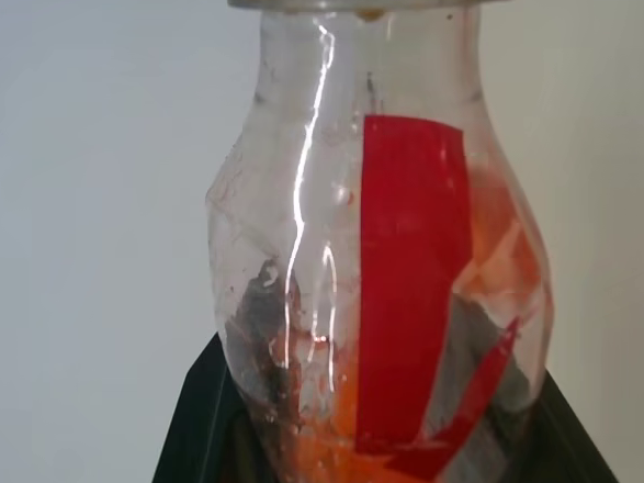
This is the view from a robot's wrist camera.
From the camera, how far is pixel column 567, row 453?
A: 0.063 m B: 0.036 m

A

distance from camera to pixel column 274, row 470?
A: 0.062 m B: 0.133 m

A

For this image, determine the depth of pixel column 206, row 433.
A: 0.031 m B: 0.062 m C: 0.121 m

B

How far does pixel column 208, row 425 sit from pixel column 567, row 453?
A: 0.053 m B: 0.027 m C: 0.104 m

A

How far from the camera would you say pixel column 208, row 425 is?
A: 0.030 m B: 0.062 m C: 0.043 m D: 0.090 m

B

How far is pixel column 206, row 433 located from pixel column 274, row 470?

0.011 m

